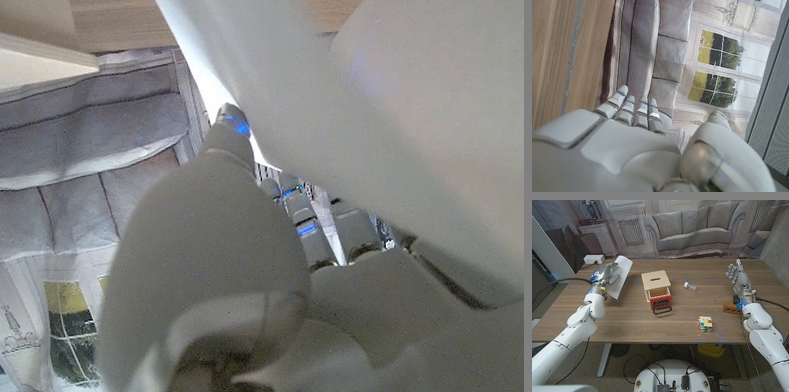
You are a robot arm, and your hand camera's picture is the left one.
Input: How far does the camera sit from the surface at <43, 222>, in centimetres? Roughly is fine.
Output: 67 cm
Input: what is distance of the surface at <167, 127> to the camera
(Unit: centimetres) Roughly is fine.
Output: 56 cm
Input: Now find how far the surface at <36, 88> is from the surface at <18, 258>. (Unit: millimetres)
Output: 384 mm
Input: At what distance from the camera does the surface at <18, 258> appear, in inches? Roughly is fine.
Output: 28 in
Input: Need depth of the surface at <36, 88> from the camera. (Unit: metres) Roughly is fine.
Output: 0.59 m
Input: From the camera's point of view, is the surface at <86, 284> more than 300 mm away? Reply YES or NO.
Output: YES
